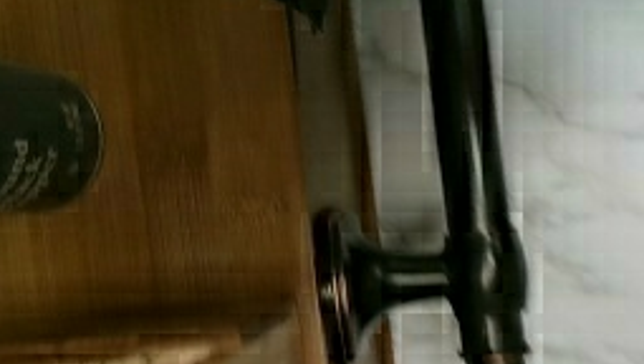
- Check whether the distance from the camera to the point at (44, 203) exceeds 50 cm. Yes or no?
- No
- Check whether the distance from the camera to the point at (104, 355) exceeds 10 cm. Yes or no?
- Yes
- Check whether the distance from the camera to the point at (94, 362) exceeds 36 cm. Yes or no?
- No
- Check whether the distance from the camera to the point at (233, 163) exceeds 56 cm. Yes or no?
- No
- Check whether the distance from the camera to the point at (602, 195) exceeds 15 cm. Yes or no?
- Yes
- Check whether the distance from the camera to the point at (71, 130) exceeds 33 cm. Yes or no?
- No
